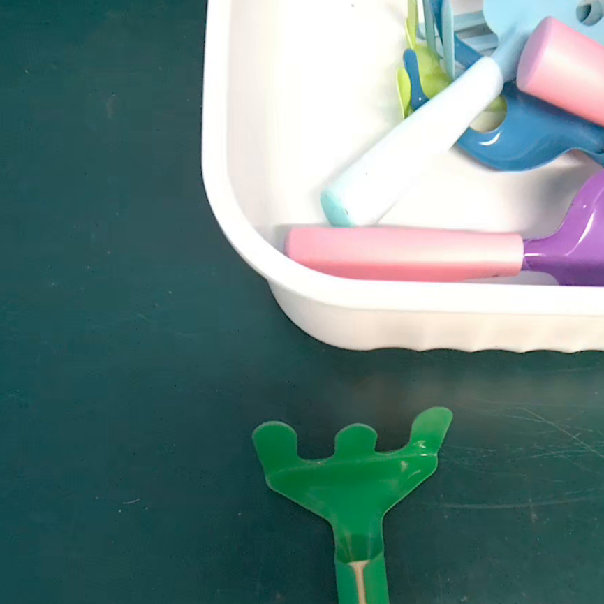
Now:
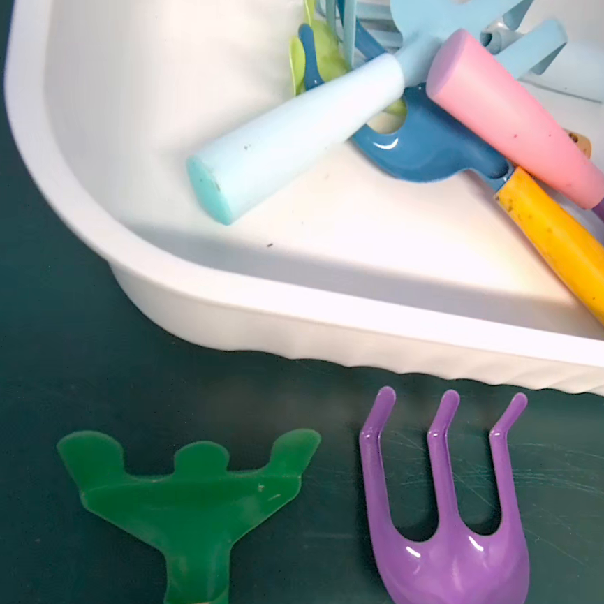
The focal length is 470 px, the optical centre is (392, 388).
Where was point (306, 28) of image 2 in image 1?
[410, 54]
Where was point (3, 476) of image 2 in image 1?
[212, 465]
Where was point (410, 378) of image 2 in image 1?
[532, 355]
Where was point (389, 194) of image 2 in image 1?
[495, 187]
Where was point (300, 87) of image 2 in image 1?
[408, 109]
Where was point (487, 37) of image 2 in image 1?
[585, 9]
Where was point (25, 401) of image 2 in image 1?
[221, 407]
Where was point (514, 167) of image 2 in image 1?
out of view
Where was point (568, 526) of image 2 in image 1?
out of view
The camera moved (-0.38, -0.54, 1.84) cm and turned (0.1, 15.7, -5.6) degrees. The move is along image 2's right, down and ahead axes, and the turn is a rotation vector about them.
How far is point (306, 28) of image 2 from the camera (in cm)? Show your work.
Same point in image 1: (410, 54)
Lens distortion: small, but non-square pixels can throw off triangulation
Depth by eye ~ 20.2 cm
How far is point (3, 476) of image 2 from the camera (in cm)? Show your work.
Same point in image 1: (212, 465)
Lens distortion: small, but non-square pixels can throw off triangulation
Depth by eye ~ 14.6 cm
